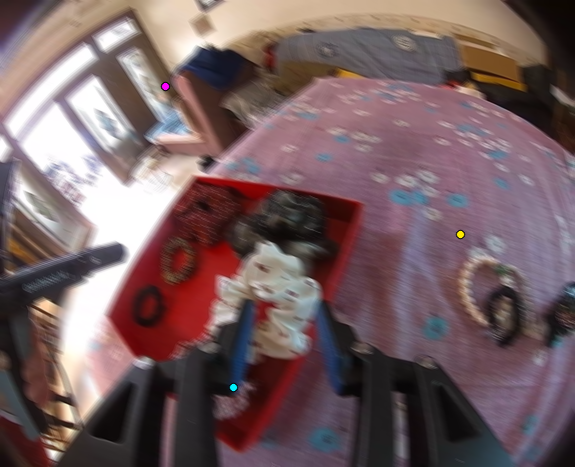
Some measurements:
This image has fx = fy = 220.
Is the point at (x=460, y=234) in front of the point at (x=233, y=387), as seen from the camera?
No.
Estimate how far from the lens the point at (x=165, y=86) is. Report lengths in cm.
241.2 cm.
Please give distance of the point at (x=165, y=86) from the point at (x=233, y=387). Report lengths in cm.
395.8 cm.
